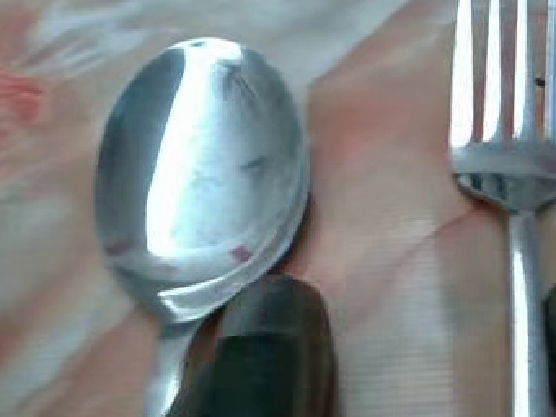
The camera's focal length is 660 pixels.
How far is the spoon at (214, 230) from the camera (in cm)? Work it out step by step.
Physical size ≈ 3.6 cm
Edges: (105, 253), (303, 212)
Size in the image = sqrt((303 - 105)^2 + (253 - 212)^2) = 202 px
Depth = focal length * physical size / size in the image = 660 * 3.6 / 202 = 11.8 cm
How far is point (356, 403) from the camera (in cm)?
9.8
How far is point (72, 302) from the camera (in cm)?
11.7
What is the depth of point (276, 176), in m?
0.120
